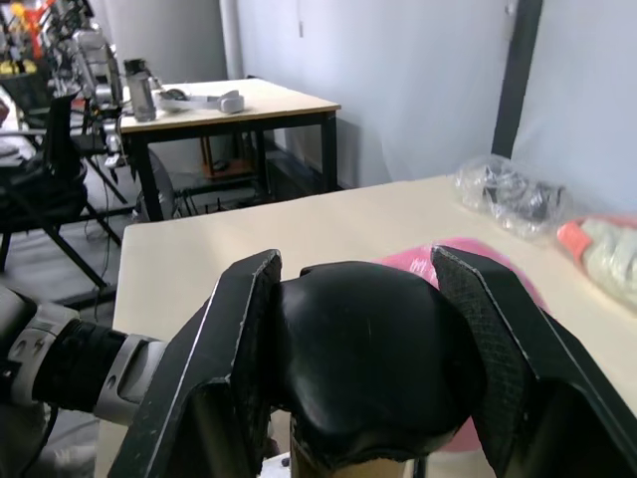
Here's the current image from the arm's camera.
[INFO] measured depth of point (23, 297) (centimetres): 27.3
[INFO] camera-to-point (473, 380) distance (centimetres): 6.8
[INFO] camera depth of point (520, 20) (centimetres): 86.7
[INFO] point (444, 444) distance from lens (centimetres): 6.3
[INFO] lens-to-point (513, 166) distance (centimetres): 69.0
